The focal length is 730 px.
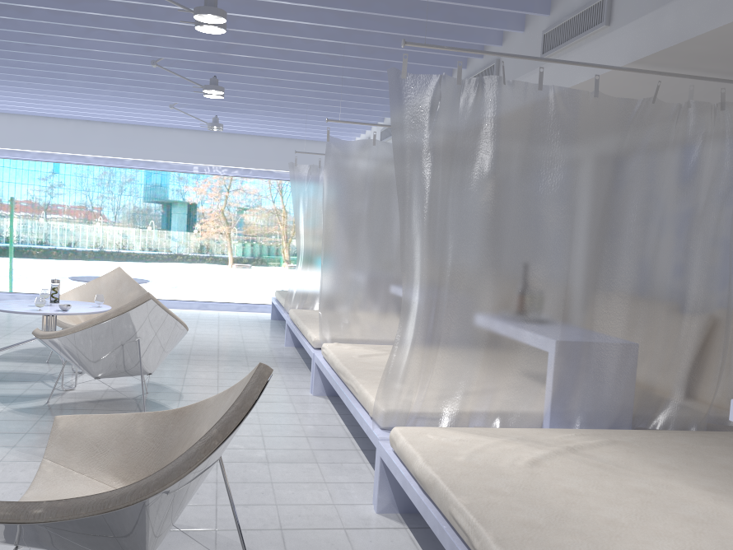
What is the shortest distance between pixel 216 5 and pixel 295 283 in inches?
156

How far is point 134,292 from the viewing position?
630 cm

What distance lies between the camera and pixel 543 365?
3.22 metres

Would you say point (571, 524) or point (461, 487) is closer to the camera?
point (571, 524)

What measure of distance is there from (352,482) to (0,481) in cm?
155

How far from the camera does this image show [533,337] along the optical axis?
3232mm

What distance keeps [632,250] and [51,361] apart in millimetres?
4602

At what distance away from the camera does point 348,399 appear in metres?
3.86

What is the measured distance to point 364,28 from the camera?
15.0 feet

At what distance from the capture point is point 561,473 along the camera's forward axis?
2475 millimetres

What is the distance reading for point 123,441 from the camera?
2.50m

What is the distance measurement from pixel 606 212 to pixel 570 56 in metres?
0.99

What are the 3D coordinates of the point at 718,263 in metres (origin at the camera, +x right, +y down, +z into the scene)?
(1.60, -0.05, 3.34)

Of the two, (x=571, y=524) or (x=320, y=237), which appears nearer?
(x=571, y=524)

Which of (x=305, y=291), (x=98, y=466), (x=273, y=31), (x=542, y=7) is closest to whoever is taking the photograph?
(x=98, y=466)

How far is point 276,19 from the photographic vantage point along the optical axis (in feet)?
14.7

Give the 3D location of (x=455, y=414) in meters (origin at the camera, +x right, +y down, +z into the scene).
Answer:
(0.38, 0.60, 3.13)

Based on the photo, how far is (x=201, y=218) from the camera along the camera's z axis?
11670 millimetres

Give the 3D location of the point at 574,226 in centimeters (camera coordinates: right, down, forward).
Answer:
(90, -21, 318)

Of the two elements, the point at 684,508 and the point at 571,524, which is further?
the point at 684,508

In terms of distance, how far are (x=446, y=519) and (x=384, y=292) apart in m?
3.12

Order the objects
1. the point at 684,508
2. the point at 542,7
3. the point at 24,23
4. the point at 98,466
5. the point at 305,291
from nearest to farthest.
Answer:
the point at 684,508
the point at 98,466
the point at 542,7
the point at 24,23
the point at 305,291

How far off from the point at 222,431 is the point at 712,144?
2575 millimetres
